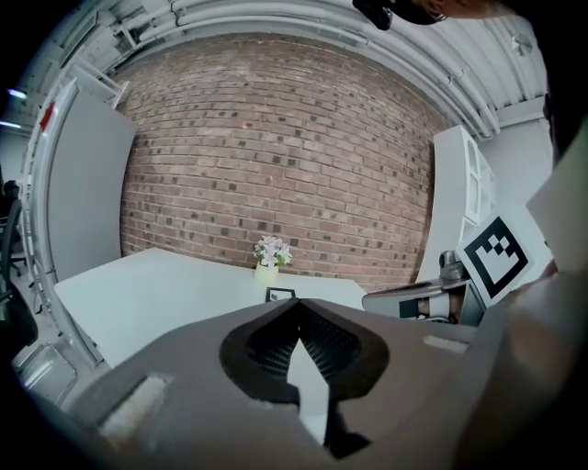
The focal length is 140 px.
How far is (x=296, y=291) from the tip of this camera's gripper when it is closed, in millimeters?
479

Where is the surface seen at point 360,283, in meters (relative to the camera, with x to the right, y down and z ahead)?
(0.409, 0.324, 0.807)

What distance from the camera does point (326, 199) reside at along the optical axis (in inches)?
27.95

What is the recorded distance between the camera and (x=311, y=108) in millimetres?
628

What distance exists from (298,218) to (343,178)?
33.1 centimetres

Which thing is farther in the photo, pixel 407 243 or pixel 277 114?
pixel 407 243

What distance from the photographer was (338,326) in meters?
0.06

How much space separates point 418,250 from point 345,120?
3.377 ft

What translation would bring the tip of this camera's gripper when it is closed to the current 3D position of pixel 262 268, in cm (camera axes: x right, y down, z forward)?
(-14.9, 9.8, 45.1)

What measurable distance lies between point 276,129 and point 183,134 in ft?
1.77

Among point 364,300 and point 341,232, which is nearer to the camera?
point 364,300

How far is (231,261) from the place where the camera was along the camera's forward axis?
69.3cm

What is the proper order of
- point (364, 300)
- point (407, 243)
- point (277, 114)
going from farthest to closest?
point (407, 243) → point (277, 114) → point (364, 300)

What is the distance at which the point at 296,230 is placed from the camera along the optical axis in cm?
71.3

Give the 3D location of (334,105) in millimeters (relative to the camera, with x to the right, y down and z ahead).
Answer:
(230, -758, 637)

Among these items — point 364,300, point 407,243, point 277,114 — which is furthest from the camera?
point 407,243

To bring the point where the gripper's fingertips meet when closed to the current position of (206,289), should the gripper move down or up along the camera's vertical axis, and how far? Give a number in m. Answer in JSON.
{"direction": "down", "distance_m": 0.151}

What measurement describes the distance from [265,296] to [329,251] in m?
0.42

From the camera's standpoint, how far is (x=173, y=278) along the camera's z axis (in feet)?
1.37

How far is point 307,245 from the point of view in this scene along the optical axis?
28.78 inches

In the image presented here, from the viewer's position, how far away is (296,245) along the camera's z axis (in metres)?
0.72

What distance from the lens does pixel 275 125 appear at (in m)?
0.62

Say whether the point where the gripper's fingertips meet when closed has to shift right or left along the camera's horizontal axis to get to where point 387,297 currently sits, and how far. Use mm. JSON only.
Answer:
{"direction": "right", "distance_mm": 97}

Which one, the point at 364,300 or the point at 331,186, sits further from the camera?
the point at 331,186

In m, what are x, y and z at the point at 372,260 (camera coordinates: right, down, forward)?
(0.477, 0.175, 0.796)

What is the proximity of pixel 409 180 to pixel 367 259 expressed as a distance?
617mm

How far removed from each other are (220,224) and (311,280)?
54.7 cm
